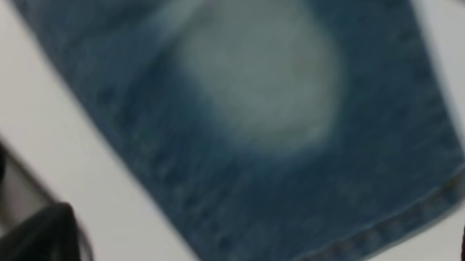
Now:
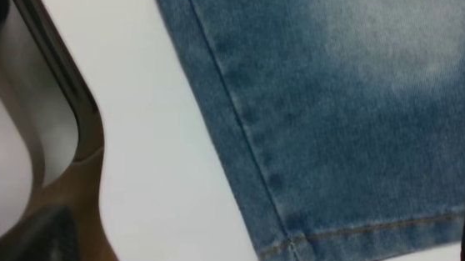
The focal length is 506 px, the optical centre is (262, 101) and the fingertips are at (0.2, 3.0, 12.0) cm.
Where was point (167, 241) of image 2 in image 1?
out of view
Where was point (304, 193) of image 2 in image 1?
[250, 247]
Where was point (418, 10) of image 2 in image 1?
[290, 94]
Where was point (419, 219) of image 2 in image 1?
[343, 242]
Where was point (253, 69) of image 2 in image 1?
[186, 166]
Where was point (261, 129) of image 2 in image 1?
[203, 207]
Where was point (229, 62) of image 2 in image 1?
[167, 166]
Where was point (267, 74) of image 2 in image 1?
[197, 167]
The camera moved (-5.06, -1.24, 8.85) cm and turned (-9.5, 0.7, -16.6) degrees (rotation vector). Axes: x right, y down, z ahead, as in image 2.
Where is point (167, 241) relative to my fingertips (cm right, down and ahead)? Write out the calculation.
In image 1: out of view, so can't triangulate
Estimated depth ~ 24.2 cm
Right of the camera = (x - centre x) * depth / focal length = (167 - 262) * 24.2 / 506 = -4.5 cm
Down from the camera = (y - centre y) * depth / focal length = (241 - 101) * 24.2 / 506 = 6.7 cm
Offset = (right, down, depth) - fingertips = (-4.5, 6.7, 24.2) - (0.2, 3.0, 12.0) = (-4.7, 3.7, 12.2) cm
Is that point where the fingertips would close? no
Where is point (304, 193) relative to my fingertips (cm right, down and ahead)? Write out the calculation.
In image 1: (250, 247)
Lens distortion: small
With the camera's turn undone = (250, 247) rotated by (9.5, -0.7, 16.6) degrees = (216, 151)
Shift in x = 216 - 304 = -88 px
Pixels from centre = 216 - 262 = -46 px
Depth = (focal length * move right - pixels from centre * move ahead) / shift = (506 * (-5.06) - (-46) * 8.85) / (-88) = (-2560.36 - (-407.1)) / (-88) = -2153.26 / (-88) = 24.5 cm
Right of the camera = (x - centre x) * depth / focal length = (304 - 262) * 24.5 / 506 = 2.0 cm
Down from the camera = (y - centre y) * depth / focal length = (193 - 101) * 24.5 / 506 = 4.5 cm
Offset = (right, down, depth) - fingertips = (2.0, 4.5, 24.5) - (0.2, 3.0, 12.0) = (1.8, 1.5, 12.5) cm
Is that point where the fingertips would close? no
